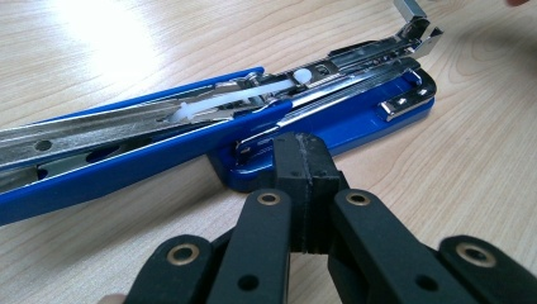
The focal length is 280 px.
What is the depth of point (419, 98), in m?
0.15
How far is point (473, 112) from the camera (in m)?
0.17
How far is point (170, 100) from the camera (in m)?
0.10
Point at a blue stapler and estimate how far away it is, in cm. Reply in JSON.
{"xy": [346, 98], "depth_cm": 12.8}
